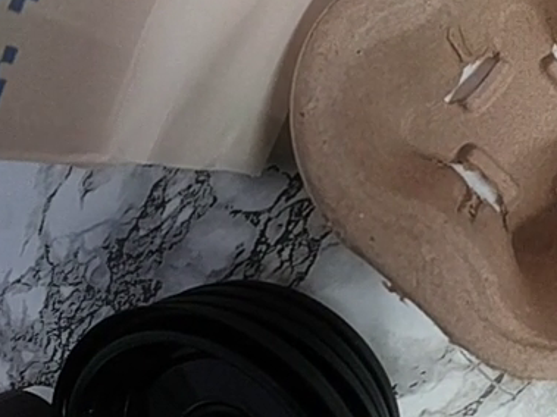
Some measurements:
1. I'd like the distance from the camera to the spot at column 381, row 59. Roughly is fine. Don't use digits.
Eleven centimetres.
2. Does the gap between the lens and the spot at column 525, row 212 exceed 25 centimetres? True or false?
False.
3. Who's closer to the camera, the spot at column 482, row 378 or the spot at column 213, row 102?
The spot at column 213, row 102.
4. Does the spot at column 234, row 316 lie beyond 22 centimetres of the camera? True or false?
False.
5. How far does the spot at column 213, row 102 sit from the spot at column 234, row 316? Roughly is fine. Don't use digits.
Four centimetres.
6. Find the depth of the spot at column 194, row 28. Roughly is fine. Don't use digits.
Eight centimetres.
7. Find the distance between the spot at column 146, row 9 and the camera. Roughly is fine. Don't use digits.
Seven centimetres.
